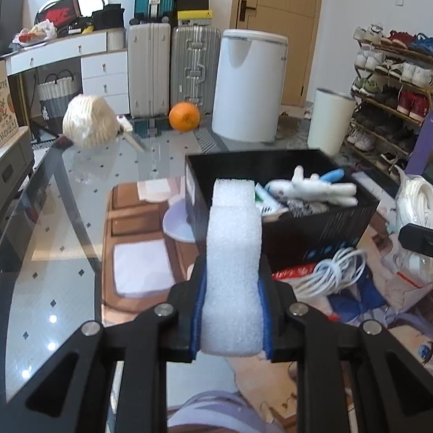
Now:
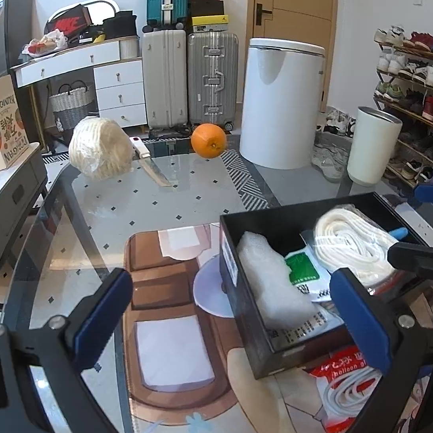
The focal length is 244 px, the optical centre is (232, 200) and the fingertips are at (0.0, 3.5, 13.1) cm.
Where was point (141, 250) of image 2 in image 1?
[122, 194]
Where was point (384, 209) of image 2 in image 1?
[327, 161]
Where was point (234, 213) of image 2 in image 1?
[197, 154]
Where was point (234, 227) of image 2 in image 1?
[196, 165]
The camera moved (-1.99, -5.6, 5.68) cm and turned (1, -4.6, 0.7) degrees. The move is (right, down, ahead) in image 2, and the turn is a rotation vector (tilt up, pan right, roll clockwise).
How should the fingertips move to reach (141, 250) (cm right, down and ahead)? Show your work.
Same point in image 1: (122, 194)
Lens distortion: too large to triangulate
Depth by eye ≈ 25.9 cm
Right of the camera ≈ -10.3 cm
Down from the camera ≈ 5.6 cm
From the fingertips = (right, down, depth) - fingertips = (-10.3, 5.6, 25.9) - (0.0, 3.5, 13.1) = (-10.3, 2.1, 12.8) cm
Is that point where the fingertips would close? no
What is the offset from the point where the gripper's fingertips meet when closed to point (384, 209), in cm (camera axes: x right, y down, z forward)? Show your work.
Same point in image 1: (327, 161)
Lens distortion: too large to triangulate
Depth by eye ≈ 22.3 cm
Right of the camera ≈ 16.1 cm
Down from the camera ≈ 1.0 cm
From the fingertips = (right, down, depth) - fingertips = (16.1, 1.0, 22.3) - (0.0, 3.5, 13.1) = (16.1, -2.5, 9.2) cm
Is that point where the fingertips would close? no
